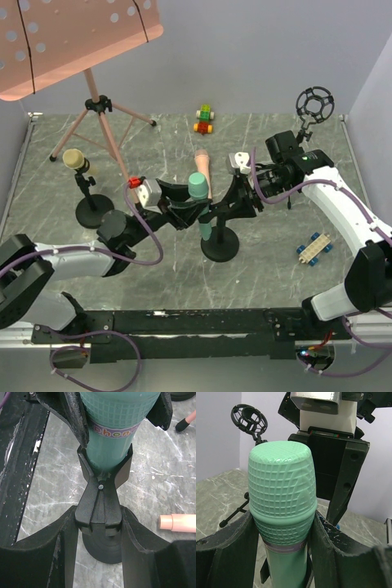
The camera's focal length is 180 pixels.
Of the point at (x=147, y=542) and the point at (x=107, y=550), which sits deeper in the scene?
the point at (x=107, y=550)
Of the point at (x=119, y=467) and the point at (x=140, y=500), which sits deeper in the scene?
the point at (x=140, y=500)
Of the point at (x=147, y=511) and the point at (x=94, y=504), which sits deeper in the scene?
the point at (x=147, y=511)
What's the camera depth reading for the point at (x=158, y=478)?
14.1 in
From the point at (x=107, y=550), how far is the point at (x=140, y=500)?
4.5 in
